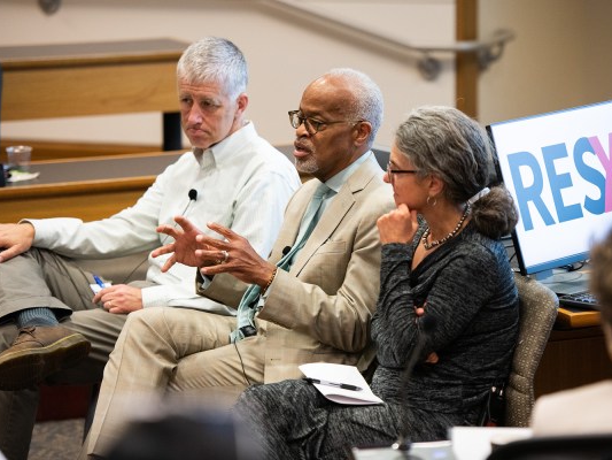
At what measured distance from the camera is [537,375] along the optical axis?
5.51m

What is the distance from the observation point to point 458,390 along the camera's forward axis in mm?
4615

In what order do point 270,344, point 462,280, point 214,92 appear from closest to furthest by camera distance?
1. point 462,280
2. point 270,344
3. point 214,92

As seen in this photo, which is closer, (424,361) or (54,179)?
(424,361)

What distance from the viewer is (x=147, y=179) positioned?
761cm

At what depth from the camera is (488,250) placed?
4.61 meters

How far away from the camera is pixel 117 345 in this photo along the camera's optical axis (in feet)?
18.7

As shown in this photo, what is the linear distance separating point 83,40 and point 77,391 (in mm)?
5269

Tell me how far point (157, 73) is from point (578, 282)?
5076mm

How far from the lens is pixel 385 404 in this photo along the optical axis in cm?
468

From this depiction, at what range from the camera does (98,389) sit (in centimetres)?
660

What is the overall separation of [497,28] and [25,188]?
6031mm

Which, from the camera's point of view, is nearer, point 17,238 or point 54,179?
point 17,238

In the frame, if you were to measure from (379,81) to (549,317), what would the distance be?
27.9ft

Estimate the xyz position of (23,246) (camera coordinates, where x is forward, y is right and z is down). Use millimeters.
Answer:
(6548, -824, 49)

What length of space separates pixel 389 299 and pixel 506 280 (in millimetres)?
255

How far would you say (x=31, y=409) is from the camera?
600 cm

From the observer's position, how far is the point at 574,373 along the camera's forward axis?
5.58 metres

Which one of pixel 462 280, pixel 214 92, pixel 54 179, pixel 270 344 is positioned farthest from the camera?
pixel 54 179

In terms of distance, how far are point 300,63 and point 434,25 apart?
2.68 feet

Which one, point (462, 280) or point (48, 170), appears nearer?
point (462, 280)

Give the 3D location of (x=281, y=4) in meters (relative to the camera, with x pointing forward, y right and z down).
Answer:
(12.75, -0.14, -1.28)

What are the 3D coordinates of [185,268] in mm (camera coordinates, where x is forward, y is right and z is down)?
(6506, -350, 112)
